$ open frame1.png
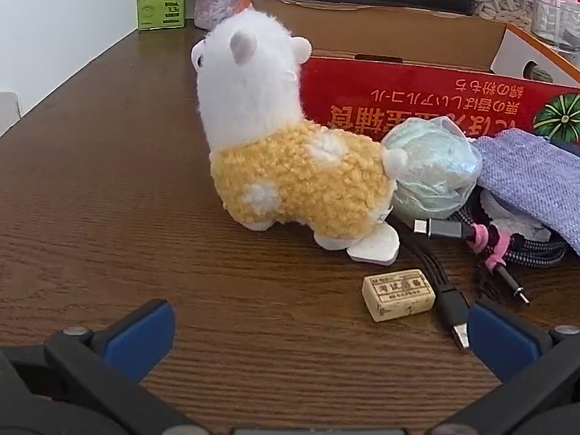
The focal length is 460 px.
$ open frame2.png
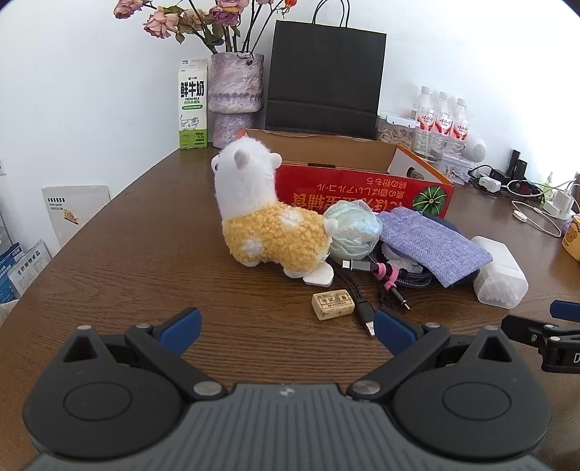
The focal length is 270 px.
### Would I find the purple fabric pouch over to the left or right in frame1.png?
Right.

